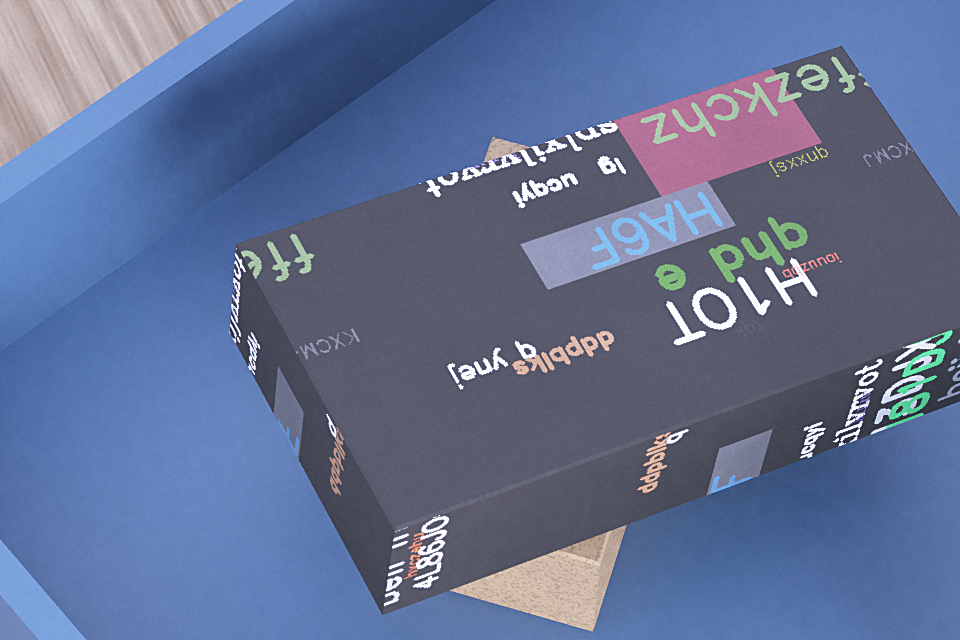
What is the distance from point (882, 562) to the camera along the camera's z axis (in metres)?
0.969

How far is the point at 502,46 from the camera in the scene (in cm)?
104.5

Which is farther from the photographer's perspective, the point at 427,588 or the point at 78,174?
the point at 78,174

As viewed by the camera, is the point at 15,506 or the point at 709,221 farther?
the point at 15,506

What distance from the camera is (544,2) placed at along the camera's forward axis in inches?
41.41

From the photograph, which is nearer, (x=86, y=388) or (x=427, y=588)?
(x=427, y=588)

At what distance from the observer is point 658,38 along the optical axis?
104.6 cm

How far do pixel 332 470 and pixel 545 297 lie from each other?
0.069 metres

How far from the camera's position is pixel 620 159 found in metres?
0.923

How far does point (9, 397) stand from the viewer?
0.989 m

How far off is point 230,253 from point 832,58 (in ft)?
0.598

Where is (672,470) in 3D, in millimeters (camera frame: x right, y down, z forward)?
(48, 38, 892)

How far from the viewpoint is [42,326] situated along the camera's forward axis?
1000 mm

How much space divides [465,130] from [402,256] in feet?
0.458

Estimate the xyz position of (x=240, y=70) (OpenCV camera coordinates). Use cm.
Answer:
(-6.5, -6.8, 97.4)

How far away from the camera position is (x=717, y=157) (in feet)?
3.041

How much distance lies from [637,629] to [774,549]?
4.4 centimetres

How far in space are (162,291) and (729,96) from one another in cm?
17.6

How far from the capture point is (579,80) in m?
1.039

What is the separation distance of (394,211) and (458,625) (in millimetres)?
123

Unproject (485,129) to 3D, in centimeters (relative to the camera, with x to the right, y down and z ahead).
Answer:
(0.2, -5.5, 103.1)
